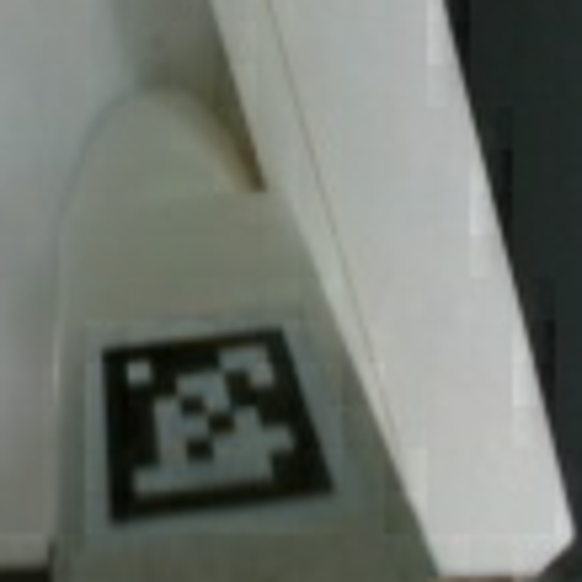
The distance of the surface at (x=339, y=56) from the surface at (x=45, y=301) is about 5.8 cm.
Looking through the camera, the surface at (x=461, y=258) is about 12.3 cm away.
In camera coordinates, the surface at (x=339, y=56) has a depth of 11.3 cm.
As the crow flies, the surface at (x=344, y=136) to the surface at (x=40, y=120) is 5.1 cm.
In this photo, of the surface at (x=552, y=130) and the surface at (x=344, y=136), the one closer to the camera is the surface at (x=344, y=136).
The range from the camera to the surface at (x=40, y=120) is 13.3 cm.
